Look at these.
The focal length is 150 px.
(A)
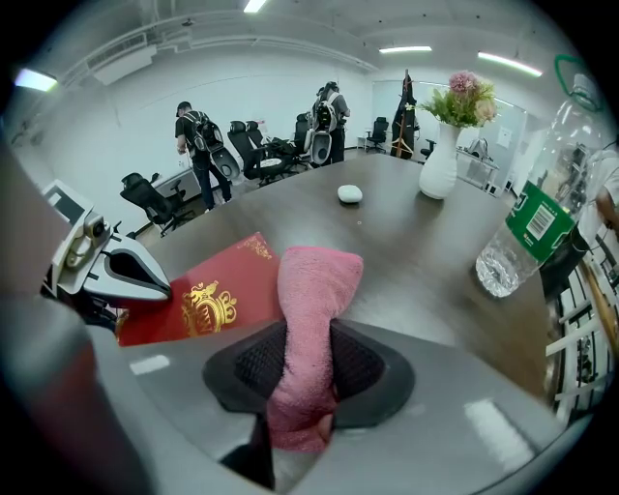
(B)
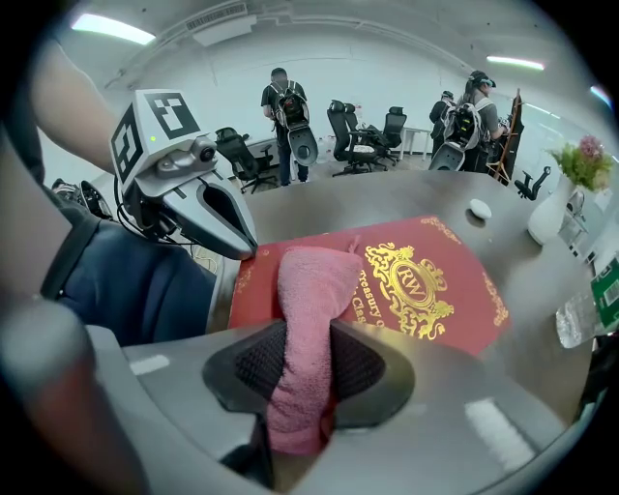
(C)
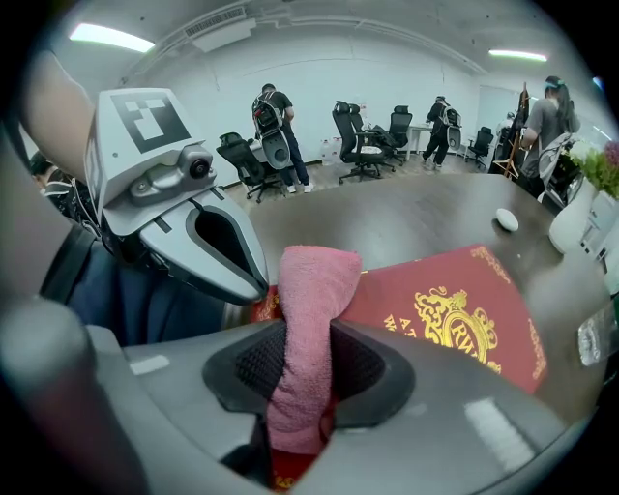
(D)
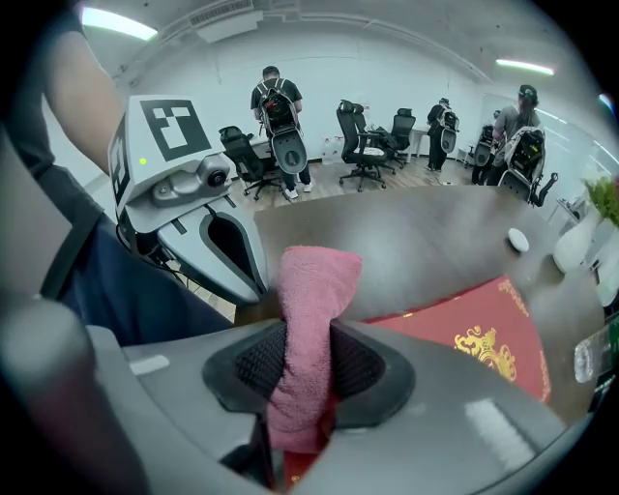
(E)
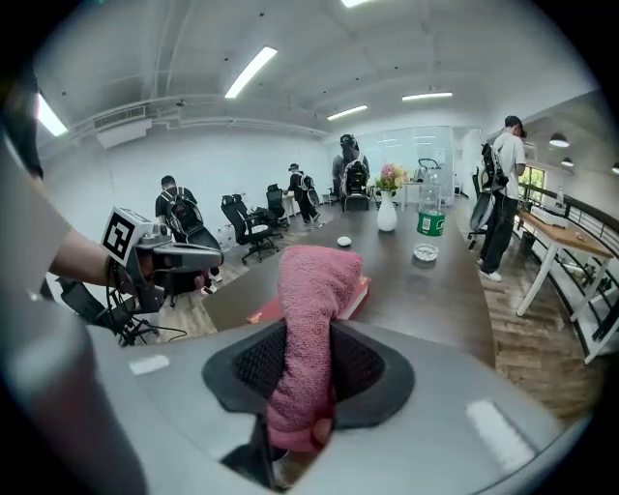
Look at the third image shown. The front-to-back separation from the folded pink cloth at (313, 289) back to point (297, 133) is 2.246 meters.
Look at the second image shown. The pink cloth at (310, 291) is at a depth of 0.089 meters.
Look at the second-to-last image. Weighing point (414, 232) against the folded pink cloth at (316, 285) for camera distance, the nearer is the folded pink cloth at (316, 285).
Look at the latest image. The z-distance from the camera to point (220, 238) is 2.869 meters.
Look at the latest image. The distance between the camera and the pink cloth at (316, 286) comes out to 0.088 meters.
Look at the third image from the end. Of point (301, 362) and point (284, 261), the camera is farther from point (284, 261).
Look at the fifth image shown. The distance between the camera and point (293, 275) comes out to 0.097 meters.
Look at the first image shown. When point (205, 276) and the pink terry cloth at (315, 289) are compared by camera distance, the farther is point (205, 276).
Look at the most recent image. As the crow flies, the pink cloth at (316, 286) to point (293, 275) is 0.018 meters.
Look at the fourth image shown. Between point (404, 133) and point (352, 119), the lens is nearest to point (352, 119).
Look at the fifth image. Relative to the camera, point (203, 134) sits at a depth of 2.248 meters.
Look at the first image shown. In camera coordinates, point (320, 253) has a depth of 0.106 meters.
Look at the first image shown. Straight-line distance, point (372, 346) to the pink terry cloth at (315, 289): 0.045 meters.
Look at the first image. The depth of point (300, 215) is 0.311 meters.
